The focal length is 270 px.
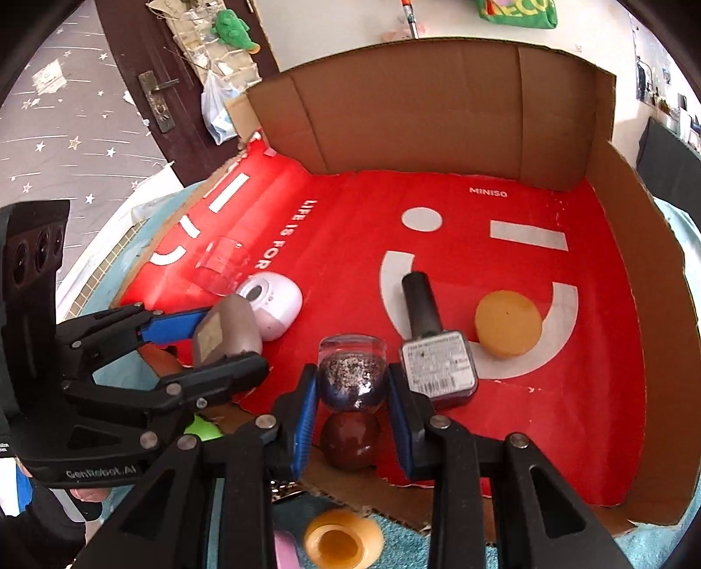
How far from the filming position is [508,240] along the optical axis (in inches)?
6.74

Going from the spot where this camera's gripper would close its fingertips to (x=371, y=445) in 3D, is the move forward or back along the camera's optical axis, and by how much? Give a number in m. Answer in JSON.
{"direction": "back", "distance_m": 0.036}

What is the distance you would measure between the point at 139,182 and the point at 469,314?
0.856 metres

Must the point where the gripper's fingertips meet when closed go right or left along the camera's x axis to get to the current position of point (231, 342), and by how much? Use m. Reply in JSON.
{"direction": "left", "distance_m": 0.060}

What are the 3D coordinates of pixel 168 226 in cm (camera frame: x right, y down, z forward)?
(-16.8, -7.2, 19.9)

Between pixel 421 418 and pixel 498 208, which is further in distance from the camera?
pixel 498 208

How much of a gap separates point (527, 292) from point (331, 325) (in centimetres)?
12.6

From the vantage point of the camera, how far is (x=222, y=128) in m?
0.719

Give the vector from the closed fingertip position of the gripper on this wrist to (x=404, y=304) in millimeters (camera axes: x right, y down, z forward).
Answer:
(31, -36, 30)

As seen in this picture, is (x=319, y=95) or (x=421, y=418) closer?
(x=421, y=418)

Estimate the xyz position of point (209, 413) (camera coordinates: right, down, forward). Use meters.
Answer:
(-0.071, 0.055, 0.114)

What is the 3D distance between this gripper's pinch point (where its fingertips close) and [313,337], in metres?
0.044

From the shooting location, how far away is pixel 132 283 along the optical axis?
0.172m

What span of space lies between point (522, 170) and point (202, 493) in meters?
0.297

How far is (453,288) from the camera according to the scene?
15.8cm

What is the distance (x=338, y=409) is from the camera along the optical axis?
10.2cm

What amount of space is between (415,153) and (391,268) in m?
0.139

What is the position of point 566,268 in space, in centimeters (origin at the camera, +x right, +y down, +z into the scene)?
(15.1, -2.5, 14.3)

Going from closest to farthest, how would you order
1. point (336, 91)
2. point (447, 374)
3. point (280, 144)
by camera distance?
point (447, 374)
point (336, 91)
point (280, 144)

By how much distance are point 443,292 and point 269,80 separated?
27.5cm

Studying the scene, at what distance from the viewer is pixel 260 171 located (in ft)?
0.883

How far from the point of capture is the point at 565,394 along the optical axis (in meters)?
0.101

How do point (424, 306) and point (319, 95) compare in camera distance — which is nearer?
point (424, 306)

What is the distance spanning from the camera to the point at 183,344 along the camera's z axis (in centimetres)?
17.6

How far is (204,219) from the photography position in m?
0.232

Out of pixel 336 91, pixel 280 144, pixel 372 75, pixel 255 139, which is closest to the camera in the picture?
pixel 372 75

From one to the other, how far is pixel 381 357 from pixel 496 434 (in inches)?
2.76
